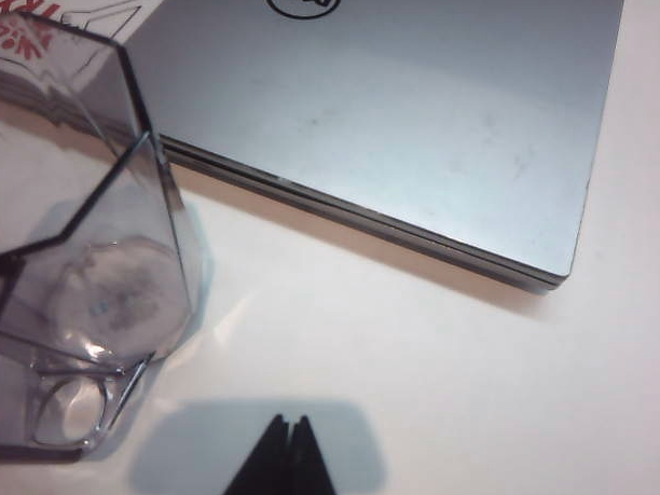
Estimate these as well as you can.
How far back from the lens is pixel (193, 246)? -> Its depth is about 209 mm.
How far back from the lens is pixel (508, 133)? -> Its depth is about 221 mm.
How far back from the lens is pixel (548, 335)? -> Its depth is about 197 mm.
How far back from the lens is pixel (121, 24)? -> Its depth is about 248 mm.
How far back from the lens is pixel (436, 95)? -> Its depth is about 231 mm.
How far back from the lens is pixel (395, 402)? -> Its depth is about 183 mm.
